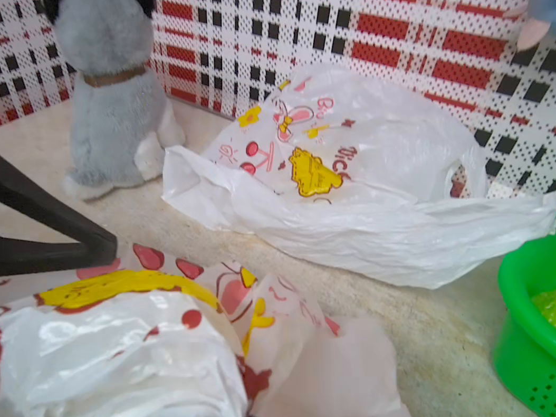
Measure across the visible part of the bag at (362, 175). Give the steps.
Physical size ≈ 39.3 cm
Edge pixels: (223, 131), (545, 235)
Size in pixels = sqrt((545 - 223)^2 + (235 - 131)^2) = 338 px
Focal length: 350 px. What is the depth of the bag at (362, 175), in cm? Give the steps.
Depth = focal length * physical size / size in pixels = 350 * 39.3 / 338 = 40.7 cm
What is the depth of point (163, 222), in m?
0.437
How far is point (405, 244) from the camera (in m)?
0.301
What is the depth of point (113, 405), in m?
0.101
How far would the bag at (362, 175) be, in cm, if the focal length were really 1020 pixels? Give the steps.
Depth = focal length * physical size / size in pixels = 1020 * 39.3 / 338 = 118.6 cm
